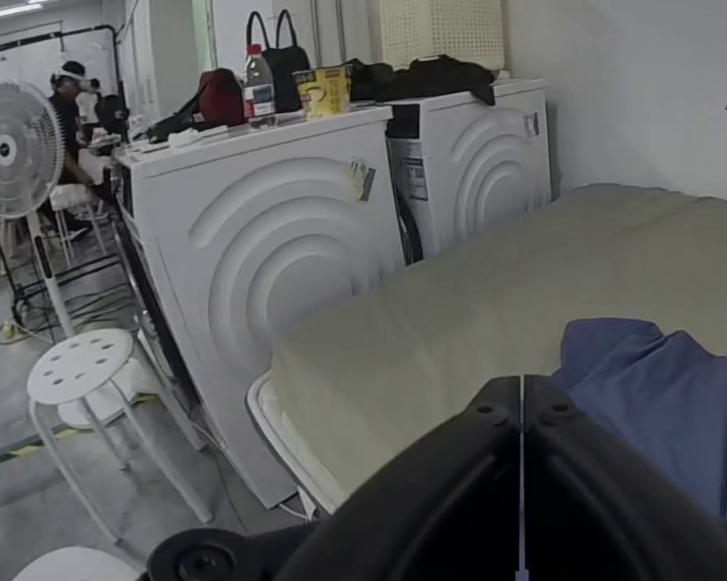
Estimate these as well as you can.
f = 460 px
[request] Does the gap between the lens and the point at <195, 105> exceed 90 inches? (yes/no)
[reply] no
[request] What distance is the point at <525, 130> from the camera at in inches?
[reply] 48.6 inches
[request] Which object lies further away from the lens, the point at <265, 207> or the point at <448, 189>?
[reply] the point at <448, 189>
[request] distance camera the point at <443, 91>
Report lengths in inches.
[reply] 42.1 inches
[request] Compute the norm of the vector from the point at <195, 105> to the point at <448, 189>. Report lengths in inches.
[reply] 28.1 inches
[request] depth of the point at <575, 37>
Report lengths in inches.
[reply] 47.0 inches
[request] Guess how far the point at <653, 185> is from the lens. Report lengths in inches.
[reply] 46.9 inches
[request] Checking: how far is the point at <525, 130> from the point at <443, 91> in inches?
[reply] 13.0 inches
